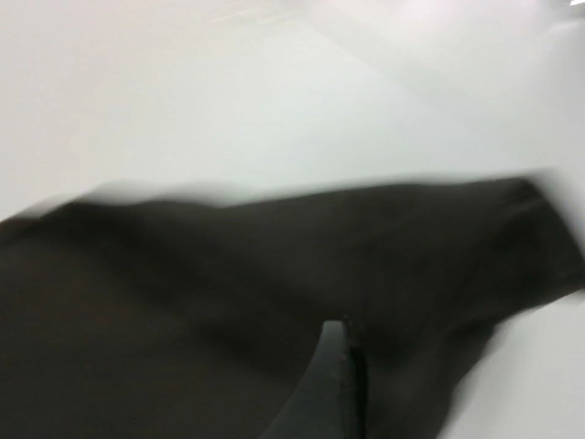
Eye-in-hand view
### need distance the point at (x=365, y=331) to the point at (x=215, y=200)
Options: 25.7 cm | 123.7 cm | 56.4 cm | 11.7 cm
11.7 cm

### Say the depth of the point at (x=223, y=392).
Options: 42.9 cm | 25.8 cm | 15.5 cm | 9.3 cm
25.8 cm

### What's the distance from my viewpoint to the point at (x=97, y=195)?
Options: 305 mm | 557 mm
305 mm

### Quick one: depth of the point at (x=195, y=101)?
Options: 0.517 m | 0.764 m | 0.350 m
0.350 m

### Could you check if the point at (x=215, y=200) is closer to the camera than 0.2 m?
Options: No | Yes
No

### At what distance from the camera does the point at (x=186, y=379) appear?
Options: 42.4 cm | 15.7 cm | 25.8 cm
25.8 cm

